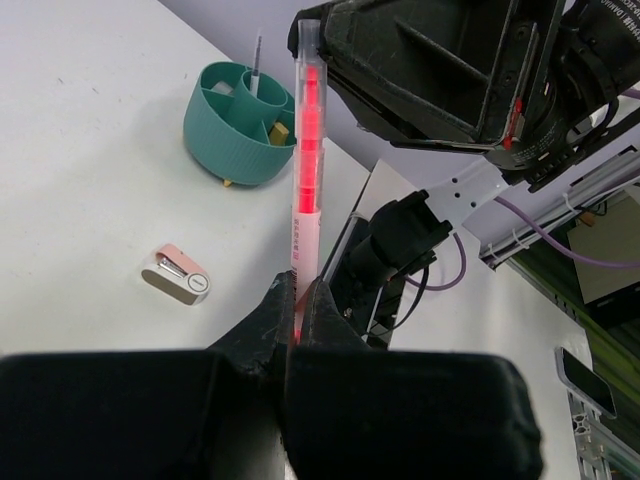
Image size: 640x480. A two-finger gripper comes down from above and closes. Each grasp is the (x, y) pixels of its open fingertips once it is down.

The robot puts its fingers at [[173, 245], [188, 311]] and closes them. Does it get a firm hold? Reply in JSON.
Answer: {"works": true}

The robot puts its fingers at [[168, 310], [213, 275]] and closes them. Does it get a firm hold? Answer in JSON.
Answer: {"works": true}

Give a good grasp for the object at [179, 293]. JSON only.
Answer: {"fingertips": [[138, 294], [207, 265]]}

